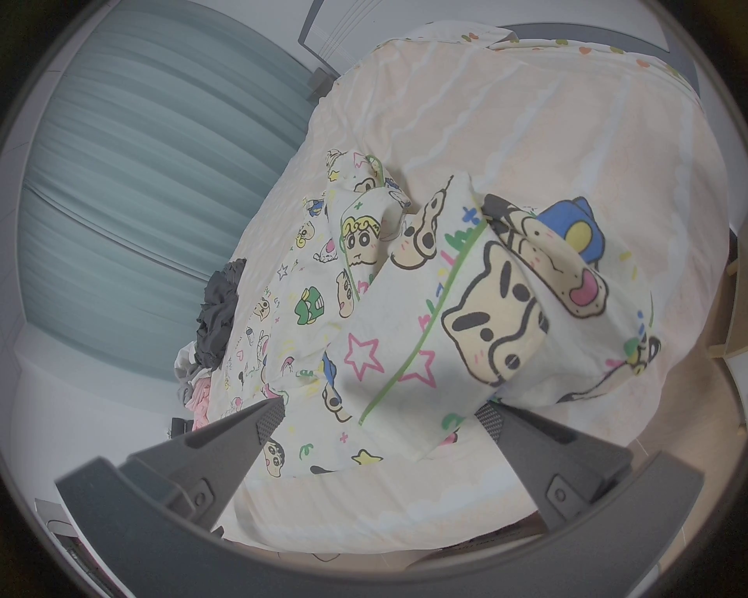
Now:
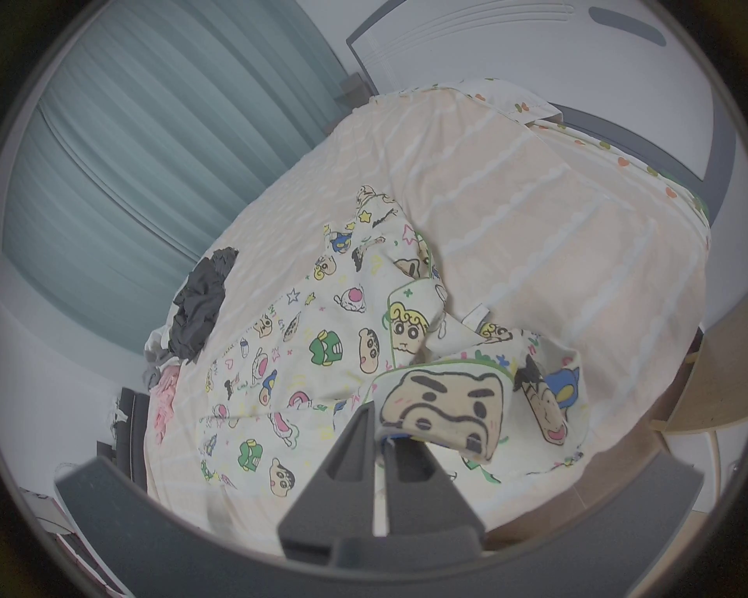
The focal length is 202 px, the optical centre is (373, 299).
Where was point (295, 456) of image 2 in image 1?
[283, 426]
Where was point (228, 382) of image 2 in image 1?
[241, 373]
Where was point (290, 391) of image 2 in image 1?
[281, 359]
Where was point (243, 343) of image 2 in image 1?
[249, 332]
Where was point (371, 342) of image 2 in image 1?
[346, 284]
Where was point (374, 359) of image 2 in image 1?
[350, 300]
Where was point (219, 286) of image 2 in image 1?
[233, 293]
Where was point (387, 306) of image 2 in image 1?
[341, 227]
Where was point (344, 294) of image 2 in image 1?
[322, 249]
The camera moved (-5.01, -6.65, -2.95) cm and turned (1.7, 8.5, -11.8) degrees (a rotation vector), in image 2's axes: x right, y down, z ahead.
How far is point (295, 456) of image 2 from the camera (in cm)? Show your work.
In image 1: (283, 426)
Lens distortion: too large to triangulate
Depth by eye ≈ 17.7 cm
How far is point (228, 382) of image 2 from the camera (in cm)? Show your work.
In image 1: (241, 373)
Lens distortion: too large to triangulate
Depth by eye ≈ 32.1 cm
